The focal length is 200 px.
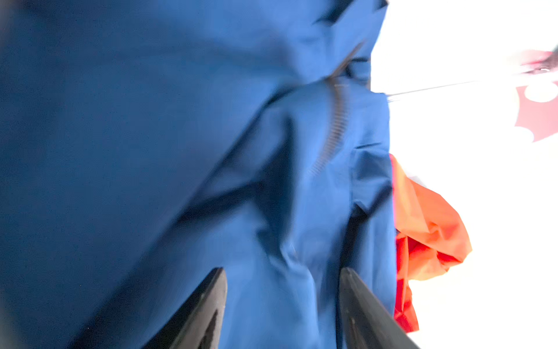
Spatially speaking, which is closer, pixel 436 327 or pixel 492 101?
pixel 492 101

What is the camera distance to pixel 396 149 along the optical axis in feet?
2.19

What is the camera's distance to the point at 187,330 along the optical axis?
0.203 ft

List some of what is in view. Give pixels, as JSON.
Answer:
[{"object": "zipper teeth", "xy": [335, 133]}]

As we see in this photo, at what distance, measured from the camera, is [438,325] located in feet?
1.93

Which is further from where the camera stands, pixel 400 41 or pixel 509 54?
pixel 509 54

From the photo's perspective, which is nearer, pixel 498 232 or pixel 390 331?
pixel 390 331

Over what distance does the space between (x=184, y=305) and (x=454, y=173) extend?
750 mm

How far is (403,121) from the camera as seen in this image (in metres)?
0.66

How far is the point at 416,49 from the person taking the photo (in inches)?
18.02

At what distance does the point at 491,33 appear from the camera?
40.0cm

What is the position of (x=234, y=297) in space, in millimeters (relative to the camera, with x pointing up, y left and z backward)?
(-81, 32, -132)

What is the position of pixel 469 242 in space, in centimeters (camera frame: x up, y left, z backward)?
(-17.5, -47.6, -49.3)

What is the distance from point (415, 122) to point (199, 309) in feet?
2.50

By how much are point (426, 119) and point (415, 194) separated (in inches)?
10.29

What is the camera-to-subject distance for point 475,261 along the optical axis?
1.794ft

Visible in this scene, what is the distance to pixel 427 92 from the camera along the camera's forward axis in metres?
0.62

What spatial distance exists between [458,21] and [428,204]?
390mm
